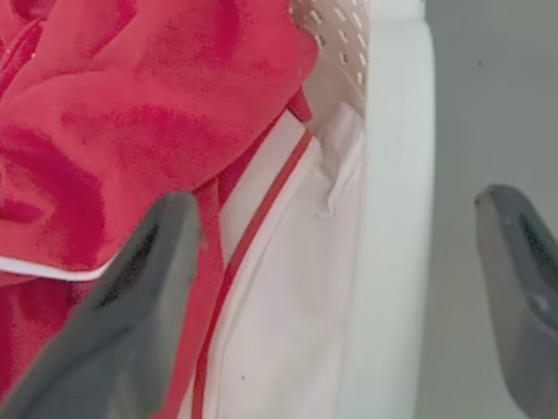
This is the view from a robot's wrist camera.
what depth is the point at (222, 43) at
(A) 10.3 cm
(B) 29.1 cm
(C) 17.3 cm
C
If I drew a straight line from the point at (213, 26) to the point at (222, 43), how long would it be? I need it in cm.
0.5 cm.
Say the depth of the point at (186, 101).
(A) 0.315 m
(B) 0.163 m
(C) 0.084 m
B
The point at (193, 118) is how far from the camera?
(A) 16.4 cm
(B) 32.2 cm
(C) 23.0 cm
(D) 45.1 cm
A
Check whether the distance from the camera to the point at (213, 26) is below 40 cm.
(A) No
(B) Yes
B
